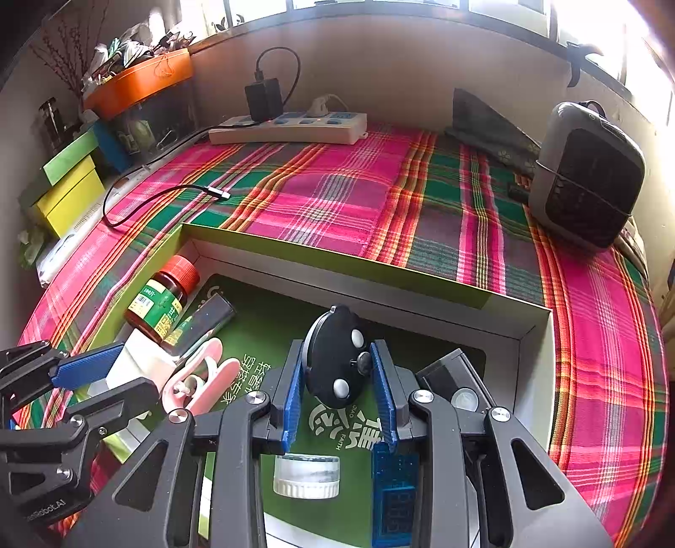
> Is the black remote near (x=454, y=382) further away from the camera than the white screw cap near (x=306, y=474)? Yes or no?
Yes
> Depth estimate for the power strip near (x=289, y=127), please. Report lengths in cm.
30.6
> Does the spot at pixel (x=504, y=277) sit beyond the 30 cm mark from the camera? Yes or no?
No
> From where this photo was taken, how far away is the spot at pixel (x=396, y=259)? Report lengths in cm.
17.6
